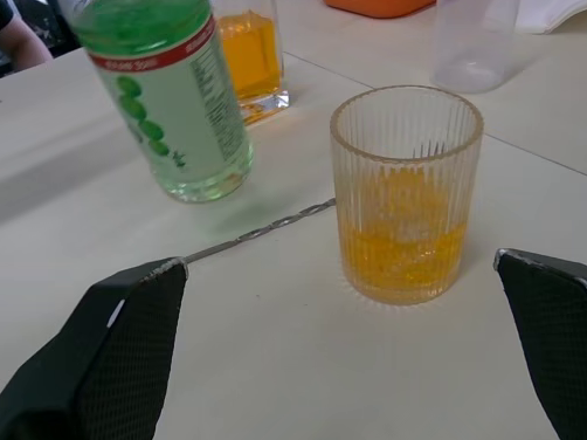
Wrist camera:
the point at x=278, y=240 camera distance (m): 0.300
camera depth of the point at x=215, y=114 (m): 0.281
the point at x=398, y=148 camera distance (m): 0.251
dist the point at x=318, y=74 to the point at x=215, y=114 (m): 0.235
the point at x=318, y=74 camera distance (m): 0.486
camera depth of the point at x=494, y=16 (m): 0.378
